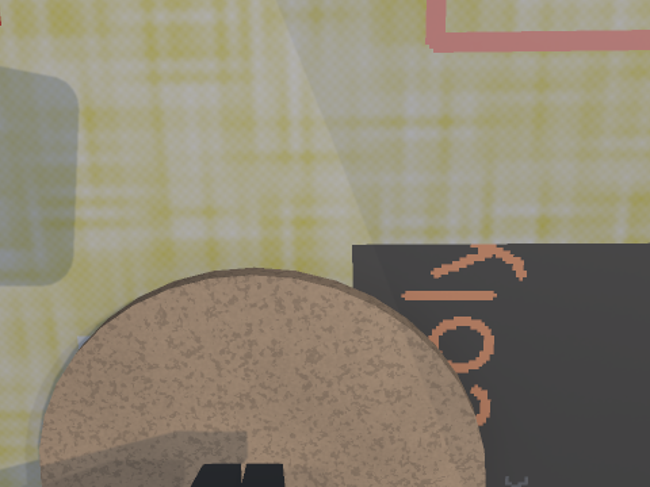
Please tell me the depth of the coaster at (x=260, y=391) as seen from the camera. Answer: 6 inches.
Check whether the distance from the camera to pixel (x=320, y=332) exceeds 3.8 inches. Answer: Yes.
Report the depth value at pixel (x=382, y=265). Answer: 6 inches.
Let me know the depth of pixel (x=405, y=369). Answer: 6 inches.
